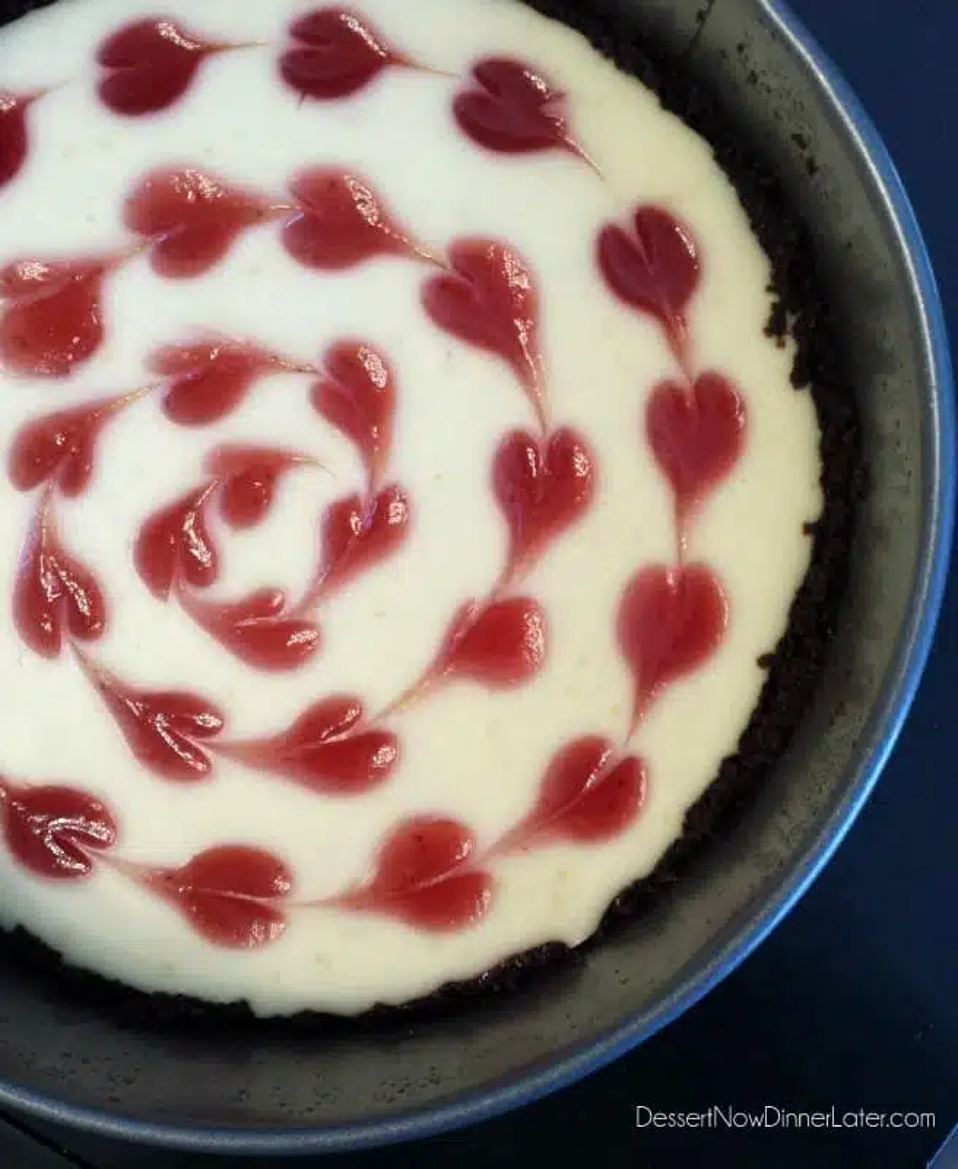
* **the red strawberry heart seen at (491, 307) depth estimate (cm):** 38.7
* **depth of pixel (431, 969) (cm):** 38.5
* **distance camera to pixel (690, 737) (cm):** 38.5
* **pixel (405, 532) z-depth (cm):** 38.6
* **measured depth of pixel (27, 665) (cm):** 39.1
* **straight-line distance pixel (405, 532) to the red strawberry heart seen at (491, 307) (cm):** 4.6
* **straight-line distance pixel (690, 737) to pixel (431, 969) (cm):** 6.7
